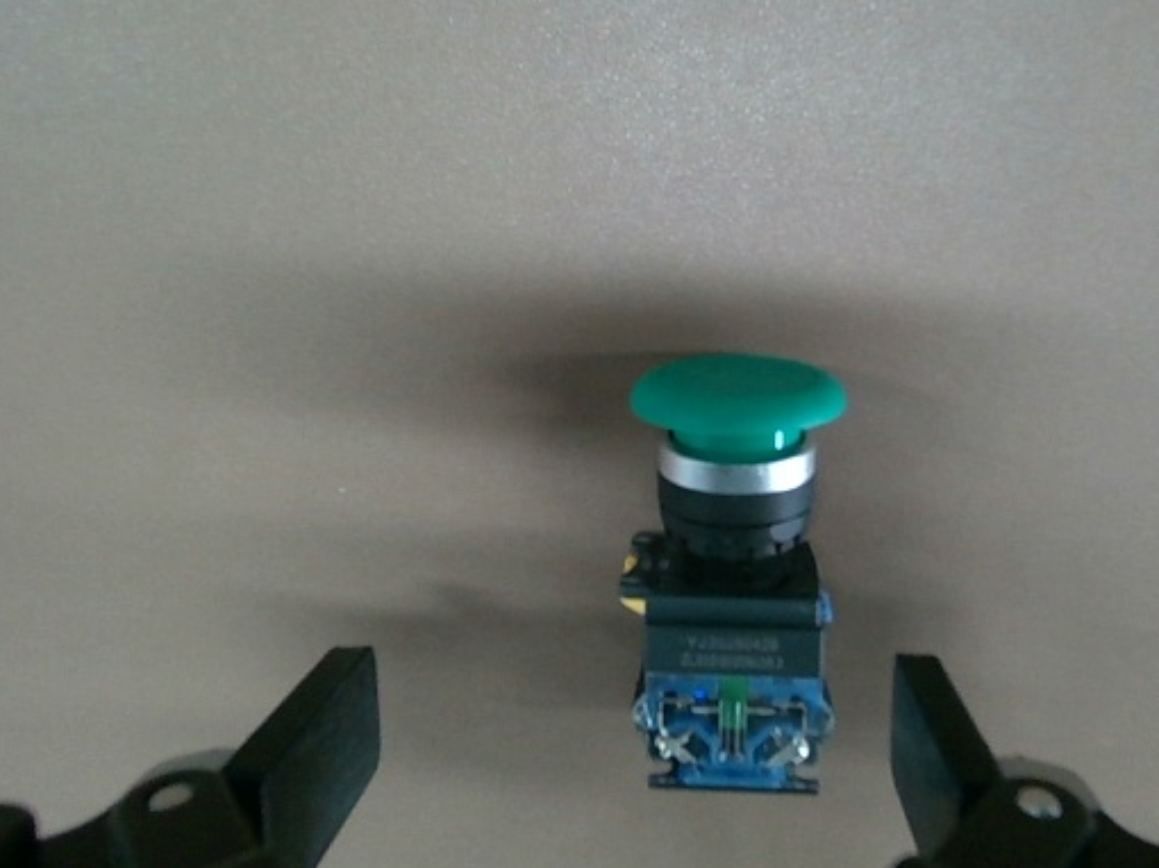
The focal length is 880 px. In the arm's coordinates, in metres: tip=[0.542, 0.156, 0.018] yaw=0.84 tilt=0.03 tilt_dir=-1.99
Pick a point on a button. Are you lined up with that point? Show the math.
Button: pixel (737, 555)
Going straight down, the gripper lands at: (643, 675)
Error right in the picture ≈ 0.018 m
Error up in the picture ≈ 0.025 m
Picture right, in the arm's axes = (cos(yaw), sin(yaw)) = (cos(0.84), sin(0.84)) = (0.667, 0.745)
Picture up, in the arm's axes = (-sin(yaw), cos(yaw)) = (-0.745, 0.667)
Move = error right × picture right + error up × picture up = 0.018 × (0.667, 0.745) + 0.025 × (-0.745, 0.667) = (-0.007, 0.030) m
Target = tip + move = (0.542, 0.156) + (-0.007, 0.030) = (0.535, 0.186) m
Distance to move = √((-0.007)² + 0.030²) = 0.031 m
Lined up (within 0.02 m)? 0.031 ≥ 0.02, so no
